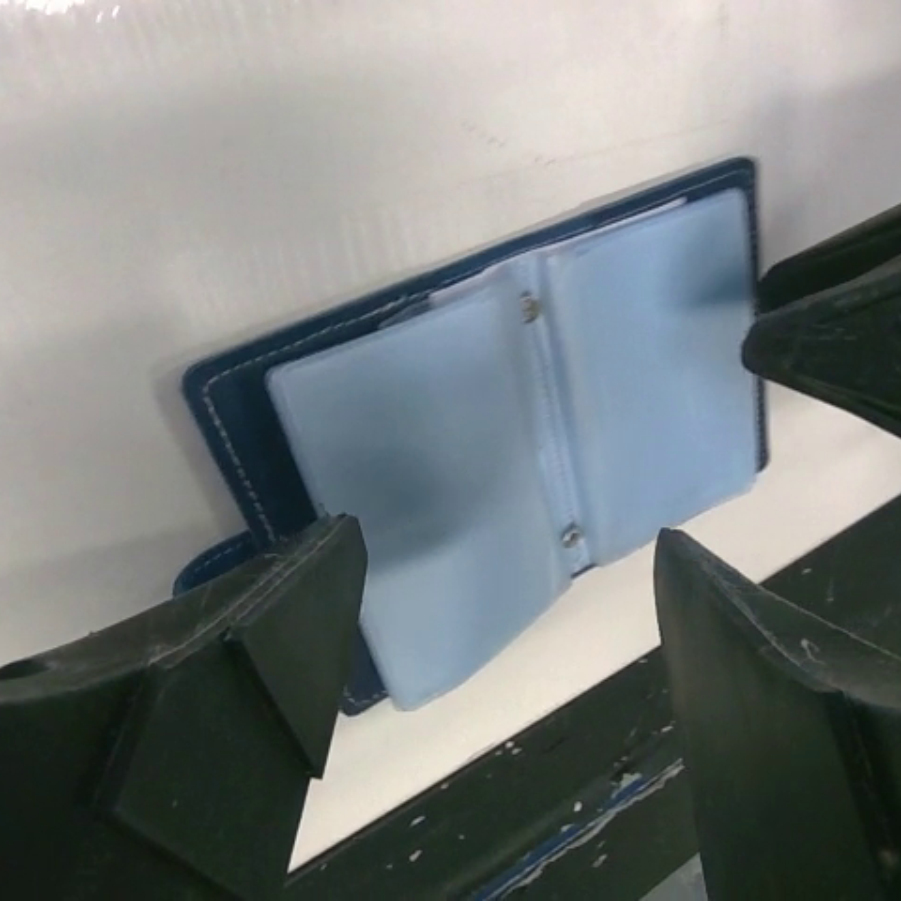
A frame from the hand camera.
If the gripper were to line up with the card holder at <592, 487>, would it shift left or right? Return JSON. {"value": "right"}
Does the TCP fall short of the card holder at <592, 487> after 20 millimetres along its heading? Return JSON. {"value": true}
